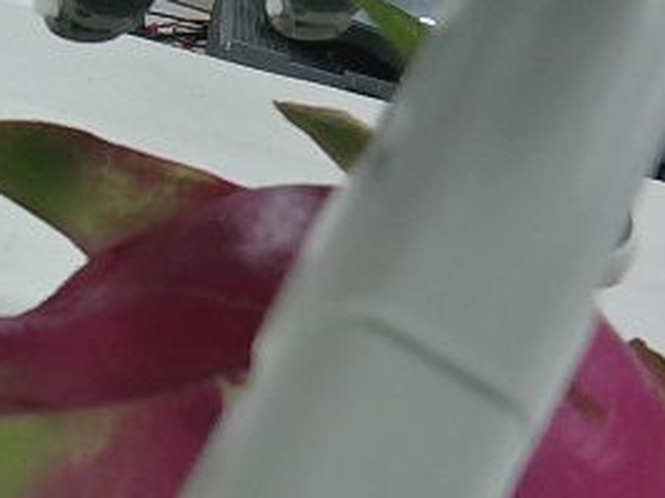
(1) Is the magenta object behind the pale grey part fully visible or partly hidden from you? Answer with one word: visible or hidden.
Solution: Hidden
(2) What's the distance to the spot at column 113, row 339 from the camera position? (Unit: metres) Number only.
Solution: 0.167
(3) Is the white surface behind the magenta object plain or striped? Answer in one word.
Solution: Plain
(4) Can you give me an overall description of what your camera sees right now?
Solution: A pale grey, bar-like part runs diagonally across the foreground, blocking much of the view. Behind it is something magenta with green-tinged, leaf-like flaps that looks like a dragon fruit, resting on a white surface. Some dark equipment and thin red wires are visible near the top edge.
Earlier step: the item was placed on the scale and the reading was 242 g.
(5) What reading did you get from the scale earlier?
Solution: The scale read 242 g.
